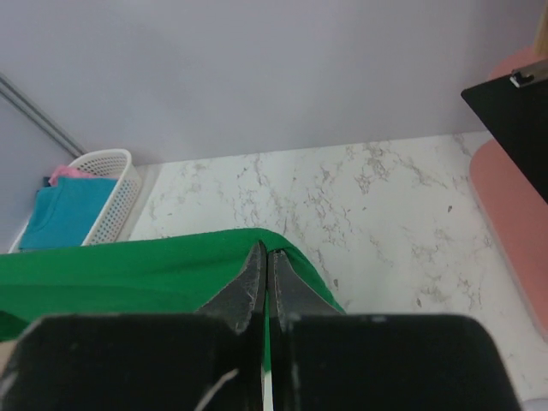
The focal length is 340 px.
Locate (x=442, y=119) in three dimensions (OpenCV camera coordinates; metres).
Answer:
(0.320, -0.164, 0.626)

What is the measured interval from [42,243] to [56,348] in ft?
2.969

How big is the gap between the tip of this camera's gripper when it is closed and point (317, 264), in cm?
45.1

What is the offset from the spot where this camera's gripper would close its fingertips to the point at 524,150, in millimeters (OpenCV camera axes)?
(277, -82, 213)

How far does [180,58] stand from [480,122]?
573mm

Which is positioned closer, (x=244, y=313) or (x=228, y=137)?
(x=244, y=313)

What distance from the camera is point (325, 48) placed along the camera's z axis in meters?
0.555

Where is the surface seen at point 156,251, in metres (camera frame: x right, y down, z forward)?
(-0.082, 0.032, 0.236)

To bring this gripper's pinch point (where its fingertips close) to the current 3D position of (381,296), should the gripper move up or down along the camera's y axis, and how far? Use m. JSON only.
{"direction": "down", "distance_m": 0.119}

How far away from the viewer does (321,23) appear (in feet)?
1.713

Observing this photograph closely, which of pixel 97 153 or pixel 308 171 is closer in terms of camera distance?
pixel 308 171

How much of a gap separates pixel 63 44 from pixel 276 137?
1.507 ft

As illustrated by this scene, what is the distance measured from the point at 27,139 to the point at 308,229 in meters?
0.730

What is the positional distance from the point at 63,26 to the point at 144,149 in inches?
12.81

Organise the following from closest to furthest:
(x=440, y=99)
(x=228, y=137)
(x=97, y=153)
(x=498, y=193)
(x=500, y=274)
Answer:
(x=500, y=274) < (x=498, y=193) < (x=440, y=99) < (x=228, y=137) < (x=97, y=153)

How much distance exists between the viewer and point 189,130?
78.6 cm

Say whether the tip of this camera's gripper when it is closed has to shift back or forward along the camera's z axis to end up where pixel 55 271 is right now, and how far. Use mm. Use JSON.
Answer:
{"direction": "forward", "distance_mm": 100}

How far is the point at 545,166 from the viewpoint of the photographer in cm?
34.4

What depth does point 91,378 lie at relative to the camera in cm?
3.0

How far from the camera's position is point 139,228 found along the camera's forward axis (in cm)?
79.6

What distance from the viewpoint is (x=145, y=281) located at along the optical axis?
0.790ft

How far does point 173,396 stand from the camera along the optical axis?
2.9 cm

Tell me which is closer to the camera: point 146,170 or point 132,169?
point 132,169

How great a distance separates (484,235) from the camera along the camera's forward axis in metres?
0.517

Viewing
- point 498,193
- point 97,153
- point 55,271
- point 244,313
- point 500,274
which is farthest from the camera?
point 97,153

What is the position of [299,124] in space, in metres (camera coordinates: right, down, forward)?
(0.057, -0.172, 0.706)

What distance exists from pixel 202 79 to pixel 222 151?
209mm
